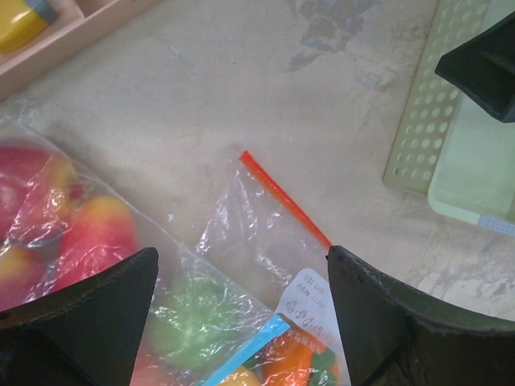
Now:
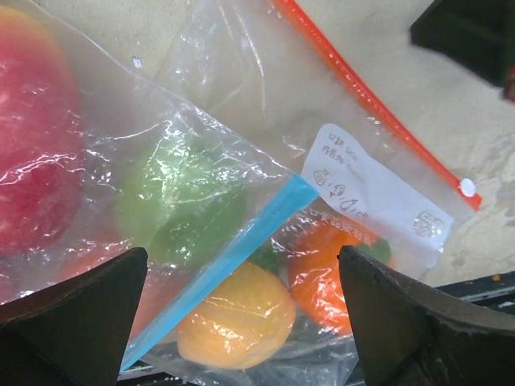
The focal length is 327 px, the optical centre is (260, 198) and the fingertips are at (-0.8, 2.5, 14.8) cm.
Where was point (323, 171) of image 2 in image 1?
[293, 302]
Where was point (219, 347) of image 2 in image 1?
out of view
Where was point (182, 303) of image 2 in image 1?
out of view
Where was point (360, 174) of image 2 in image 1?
[322, 302]
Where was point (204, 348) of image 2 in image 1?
out of view
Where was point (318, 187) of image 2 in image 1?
[288, 314]
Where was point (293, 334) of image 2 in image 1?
out of view
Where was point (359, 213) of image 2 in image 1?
[315, 327]
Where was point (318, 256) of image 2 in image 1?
[284, 363]
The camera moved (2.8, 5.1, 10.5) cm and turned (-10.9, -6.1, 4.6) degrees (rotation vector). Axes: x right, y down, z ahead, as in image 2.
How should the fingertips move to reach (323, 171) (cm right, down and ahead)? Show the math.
Match in image 1: (293, 302)
Lens distortion: small
Without the rotation = (293, 302) rotated by (10.9, 6.1, -4.6) degrees = (332, 234)
Parallax in y = 234 - 171 = 63 px
Pixels from centre = 234 - 198 = 36 px
Depth = (focal length · move down - pixels from centre · move ahead) / parallax = (327 · 5.1 - 36 · 10.5) / 63 = (1667.7 - 378) / 63 = 1289.7 / 63 = 20.5 cm
Right of the camera = (x - centre x) · depth / focal length = (323 - 260) · 20.5 / 327 = 3.9 cm
Down from the camera = (y - centre y) · depth / focal length = (171 - 198) · 20.5 / 327 = -1.7 cm
From the fingertips = (right, down, depth) - fingertips = (3.9, -1.7, 20.5) - (-0.8, 2.5, 14.8) = (4.7, -4.2, 5.7) cm
Between the fingers? no
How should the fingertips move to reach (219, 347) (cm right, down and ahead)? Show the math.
Match in image 1: out of view, so can't triangulate
Estimated depth ≈ 20.4 cm
Right of the camera = (x - centre x) · depth / focal length = (219 - 260) · 20.4 / 327 = -2.6 cm
Down from the camera = (y - centre y) · depth / focal length = (347 - 198) · 20.4 / 327 = 9.3 cm
From the fingertips = (right, down, depth) - fingertips = (-2.6, 9.3, 20.4) - (-0.8, 2.5, 14.8) = (-1.8, 6.8, 5.6) cm
Between the fingers? no
